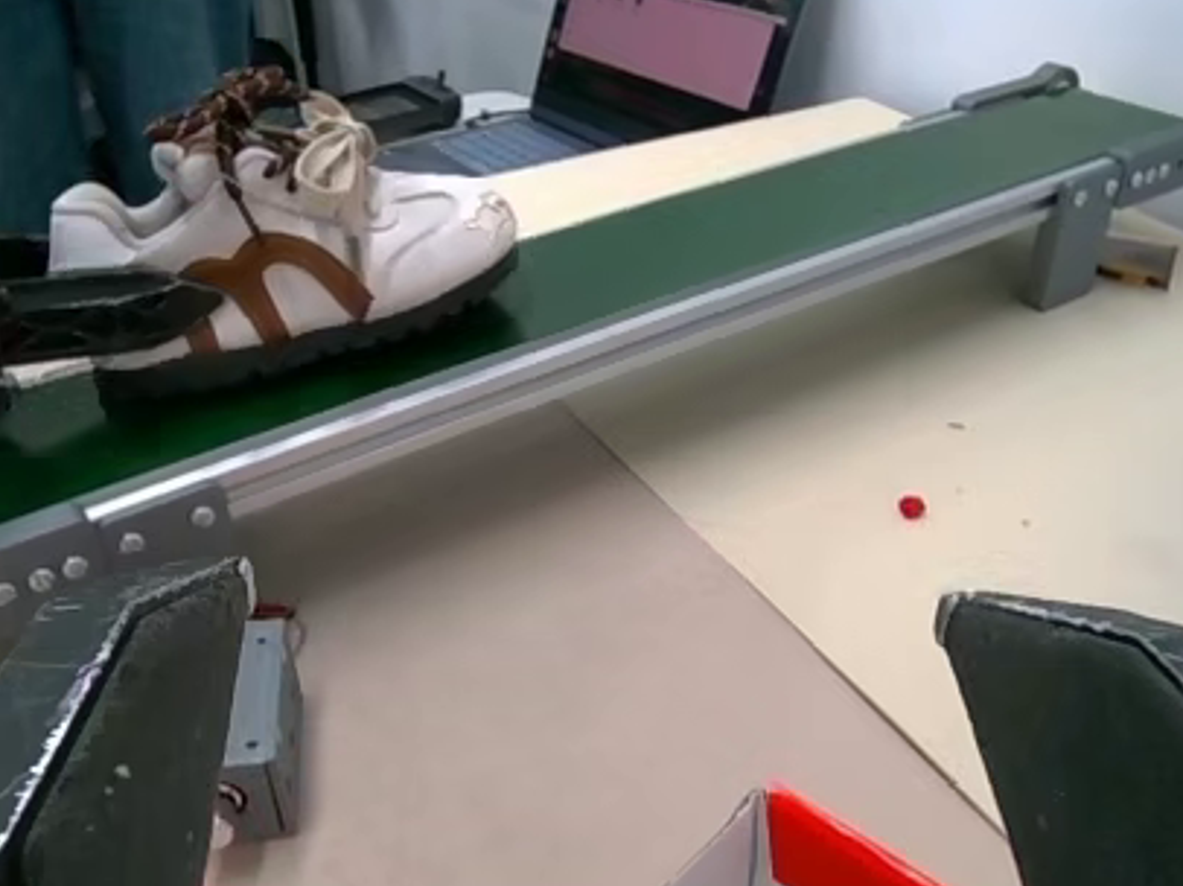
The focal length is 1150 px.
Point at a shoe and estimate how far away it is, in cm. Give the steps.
Location: (330, 252)
Endpoints: (235, 74), (315, 360)
Apparent size = sqrt((315 - 235)^2 + (360 - 74)^2) = 297 px
Actual size ≈ 9.9 cm
Depth = focal length * actual size / apparent size = 1150 * 9.9 / 297 = 38.3 cm
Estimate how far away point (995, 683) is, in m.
0.094
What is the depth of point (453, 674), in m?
0.381
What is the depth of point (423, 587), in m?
0.417
